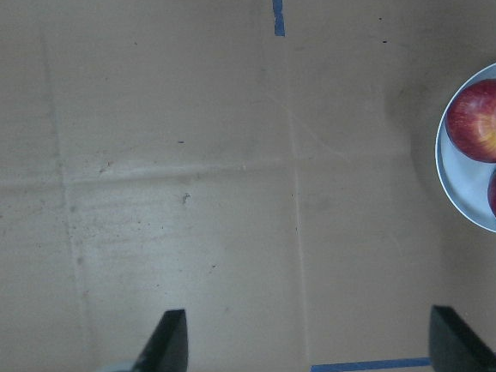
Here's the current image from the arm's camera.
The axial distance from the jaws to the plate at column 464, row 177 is 262 mm.
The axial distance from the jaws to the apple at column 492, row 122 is 202 mm.
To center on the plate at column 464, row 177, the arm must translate right.
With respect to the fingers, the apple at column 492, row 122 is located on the right.
